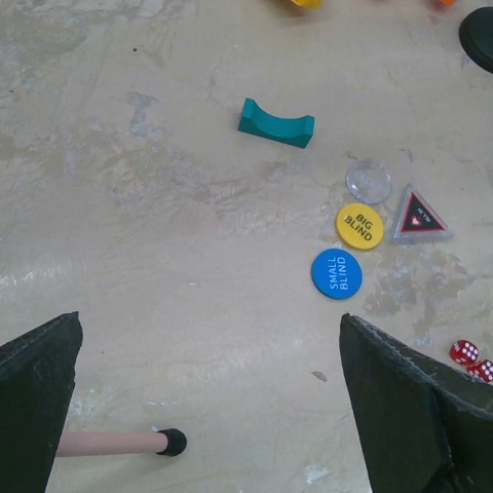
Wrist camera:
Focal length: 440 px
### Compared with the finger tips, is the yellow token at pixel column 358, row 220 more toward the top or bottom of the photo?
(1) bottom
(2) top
(2) top

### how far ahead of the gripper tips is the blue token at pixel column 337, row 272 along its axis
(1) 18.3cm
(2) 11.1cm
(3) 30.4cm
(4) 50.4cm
(1) 18.3cm

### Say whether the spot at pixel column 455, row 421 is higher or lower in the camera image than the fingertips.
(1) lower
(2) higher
(1) lower

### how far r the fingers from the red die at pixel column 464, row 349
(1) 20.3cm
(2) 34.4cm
(2) 34.4cm

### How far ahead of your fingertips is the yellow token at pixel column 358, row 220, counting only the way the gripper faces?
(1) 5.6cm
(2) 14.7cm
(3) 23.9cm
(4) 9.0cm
(3) 23.9cm

